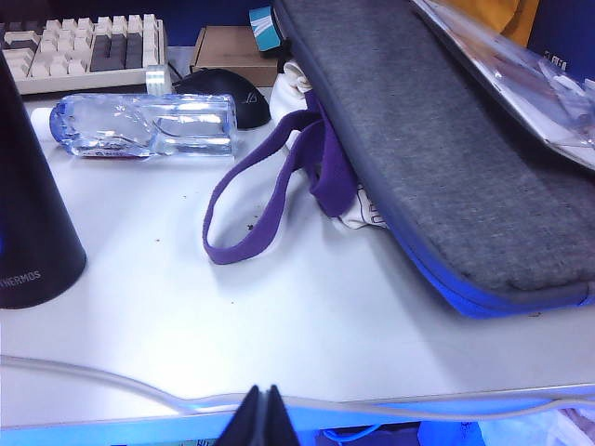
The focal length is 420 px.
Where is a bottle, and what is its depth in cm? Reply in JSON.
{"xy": [94, 124], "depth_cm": 37.4}
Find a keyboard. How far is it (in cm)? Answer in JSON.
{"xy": [67, 55], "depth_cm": 49.7}
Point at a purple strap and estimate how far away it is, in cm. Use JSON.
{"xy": [317, 146], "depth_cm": 32.9}
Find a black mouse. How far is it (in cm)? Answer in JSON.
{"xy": [209, 81], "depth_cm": 46.2}
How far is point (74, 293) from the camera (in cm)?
27.2
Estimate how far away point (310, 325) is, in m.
0.255
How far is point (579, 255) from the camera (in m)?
0.215
